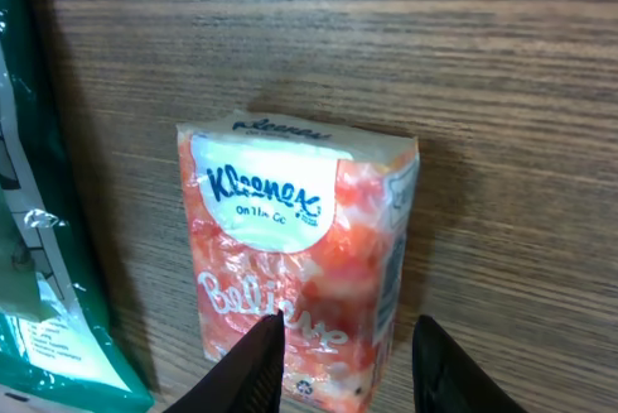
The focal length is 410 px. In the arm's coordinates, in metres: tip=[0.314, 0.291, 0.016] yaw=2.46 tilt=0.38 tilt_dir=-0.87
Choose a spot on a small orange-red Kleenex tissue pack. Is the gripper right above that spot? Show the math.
Small orange-red Kleenex tissue pack: pixel (295, 262)
Going straight down, the gripper lands at: (349, 330)
Offset right in the picture ≈ -0.014 m
Offset up in the picture ≈ 0.016 m
Picture right, in the arm's axes = (cos(yaw), sin(yaw)) = (cos(2.46), sin(2.46)) = (-0.777, 0.630)
Picture up, in the arm's axes = (-sin(yaw), cos(yaw)) = (-0.630, -0.777)
Move = offset right * picture right + offset up * picture up = -0.014 * (-0.777, 0.630) + 0.016 * (-0.630, -0.777) = (0.001, -0.021) m
Goal = tip + move = (0.314, 0.291) + (0.001, -0.021) = (0.315, 0.270) m
Length of the move = sqrt(0.001^2 + (-0.021)^2) = 0.021 m
Lined up (within 0.02 m)? 0.021 >= 0.02, so no
